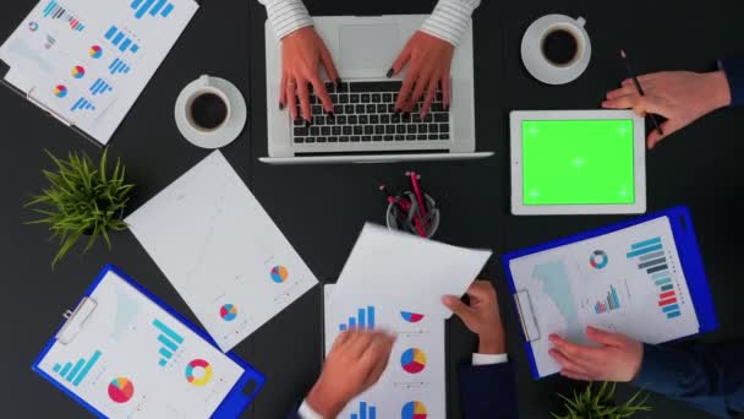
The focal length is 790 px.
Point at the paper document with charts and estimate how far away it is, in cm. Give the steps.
Position in the image: (222, 250)
Endpoints: (170, 186), (271, 316)
Size in pixels = √((271 − 170)² + (316 − 186)²) = 165 px
True size ≈ 29.6 cm
Depth = focal length × true size / size in pixels = 790 × 29.6 / 165 = 141.7 cm
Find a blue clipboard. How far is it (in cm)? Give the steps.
Position in the image: (685, 262)
Endpoints: (507, 277), (700, 260)
Size in pixels = √((700 − 507)² + (277 − 260)²) = 194 px
True size ≈ 35.1 cm
Depth = focal length × true size / size in pixels = 790 × 35.1 / 194 = 142.9 cm
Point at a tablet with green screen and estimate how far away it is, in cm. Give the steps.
Position in the image: (578, 162)
Endpoints: (512, 161), (644, 163)
Size in pixels = √((644 − 512)² + (163 − 161)²) = 132 px
True size ≈ 23.8 cm
Depth = focal length × true size / size in pixels = 790 × 23.8 / 132 = 142.4 cm
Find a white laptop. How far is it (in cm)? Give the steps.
Position in the image: (371, 101)
Endpoints: (268, 98), (474, 105)
Size in pixels = √((474 − 268)² + (105 − 98)²) = 206 px
True size ≈ 36.3 cm
Depth = focal length × true size / size in pixels = 790 × 36.3 / 206 = 139.2 cm
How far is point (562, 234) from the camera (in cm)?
142.8
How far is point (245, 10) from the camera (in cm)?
143.6
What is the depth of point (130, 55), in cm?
143.0
